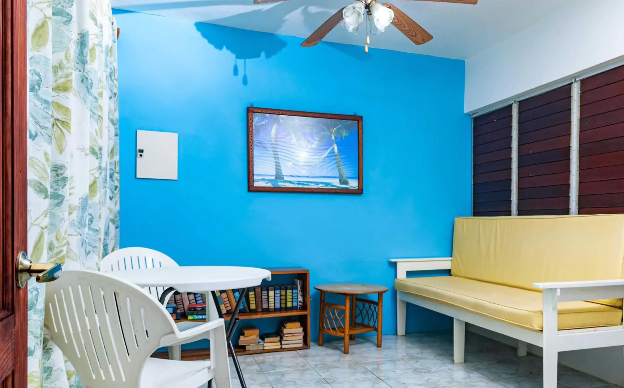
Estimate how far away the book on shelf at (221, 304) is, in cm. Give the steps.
Edges: (216, 291), (224, 313)
True span ≈ 18.0 cm
Apparent span = √((224 - 216)² + (313 - 291)²) = 23 px
Focal length ≈ 440 px
Distance = focal length × true span / apparent span = 440 × 18.0 / 23 = 344.3 cm
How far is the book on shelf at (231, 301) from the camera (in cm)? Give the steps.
Edges: (225, 290), (232, 311)
True span ≈ 17.2 cm
Apparent span = √((232 - 225)² + (311 - 290)²) = 22 px
Distance = focal length × true span / apparent span = 440 × 17.2 / 22 = 344.0 cm
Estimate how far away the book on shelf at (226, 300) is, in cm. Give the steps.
Edges: (222, 291), (229, 312)
True span ≈ 17.6 cm
Apparent span = √((229 - 222)² + (312 - 291)²) = 22 px
Distance = focal length × true span / apparent span = 440 × 17.6 / 22 = 352.0 cm
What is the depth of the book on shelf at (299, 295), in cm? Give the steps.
Edges: (297, 278), (301, 309)
True span ≈ 25.4 cm
Apparent span = √((301 - 297)² + (309 - 278)²) = 31 px
Distance = focal length × true span / apparent span = 440 × 25.4 / 31 = 360.5 cm
